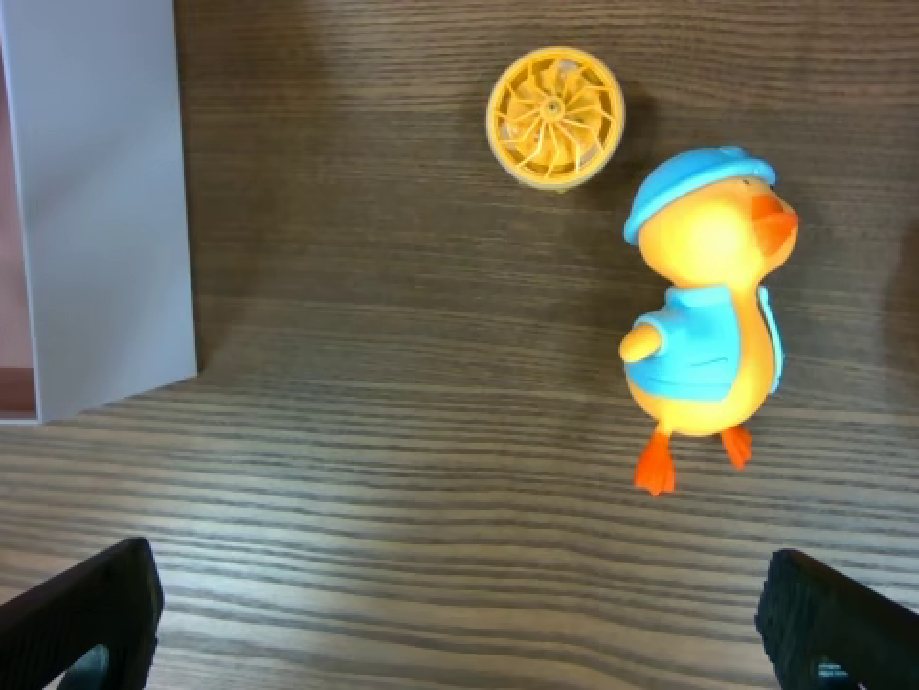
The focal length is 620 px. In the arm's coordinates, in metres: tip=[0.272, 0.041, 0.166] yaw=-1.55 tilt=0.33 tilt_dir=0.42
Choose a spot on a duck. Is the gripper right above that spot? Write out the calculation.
Duck: at (703, 315)
Where the gripper would land: (527, 371)
Gap right in the picture ≈ 0.062 m
Gap up in the picture ≈ 0.030 m
Picture right, in the arm's axes = (cos(yaw), sin(yaw)) = (cos(-1.55), sin(-1.55)) = (0.021, -1.000)
Picture up, in the arm's axes = (-sin(yaw), cos(yaw)) = (1.000, 0.021)
Move = gap right · picture right + gap up · picture up = 0.062 · (0.021, -1.000) + 0.030 · (1.000, 0.021) = (0.031, -0.061) m
Target = tip + move = (0.272, 0.041) + (0.031, -0.061) = (0.303, -0.020) m
Length of the move = √(0.031² + (-0.061)²) = 0.068 m
Lined up (within 0.02 m)? 0.068 ≥ 0.02, so no
